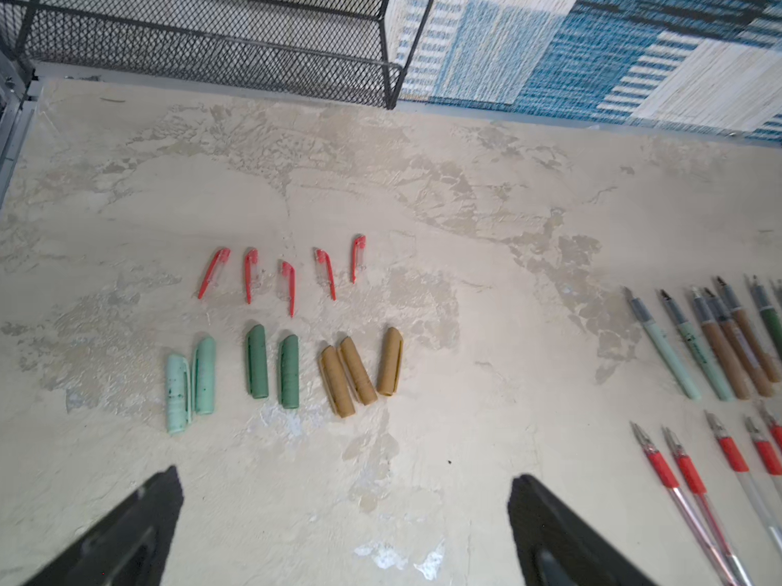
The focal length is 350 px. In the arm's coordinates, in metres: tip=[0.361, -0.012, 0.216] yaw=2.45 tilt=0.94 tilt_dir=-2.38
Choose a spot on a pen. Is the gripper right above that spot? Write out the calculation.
Pen: pixel (638, 306)
Going straight down, the gripper lands at: (299, 487)
Offset right in the picture ≈ 0.372 m
Offset up in the picture ≈ 0.167 m
Picture right, in the arm's axes = (cos(yaw), sin(yaw)) = (cos(2.45), sin(2.45)) = (-0.770, 0.638)
Picture up, in the arm's axes = (-sin(yaw), cos(yaw)) = (-0.638, -0.770)
Move = offset right × picture right + offset up × picture up = 0.372 × (-0.770, 0.638) + 0.167 × (-0.638, -0.770) = (-0.393, 0.109) m
Goal = tip + move = (0.361, -0.012) + (-0.393, 0.109) = (-0.032, 0.097) m
Length of the move = √((-0.393)² + 0.109²) = 0.408 m
Lined up (within 0.02 m)? 0.408 ≥ 0.02, so no
